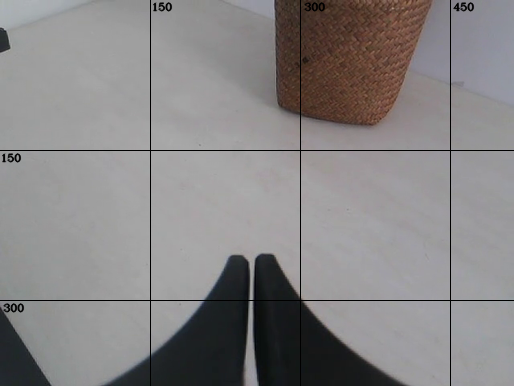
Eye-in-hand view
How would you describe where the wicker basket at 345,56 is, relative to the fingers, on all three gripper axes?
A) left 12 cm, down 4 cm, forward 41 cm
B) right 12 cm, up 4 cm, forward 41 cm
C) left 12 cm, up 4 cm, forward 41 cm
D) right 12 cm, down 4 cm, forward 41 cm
B)
